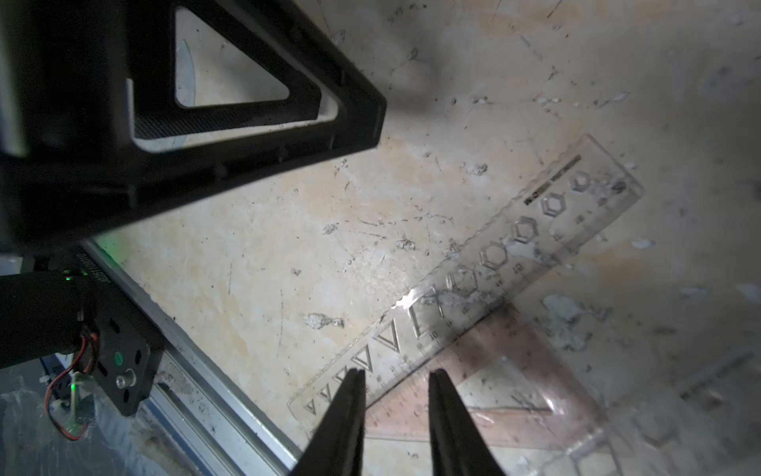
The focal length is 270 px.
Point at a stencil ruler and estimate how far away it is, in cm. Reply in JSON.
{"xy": [585, 189], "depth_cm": 10.9}
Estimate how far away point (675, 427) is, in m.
0.102
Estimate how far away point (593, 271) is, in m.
0.109
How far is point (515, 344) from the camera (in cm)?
12.0
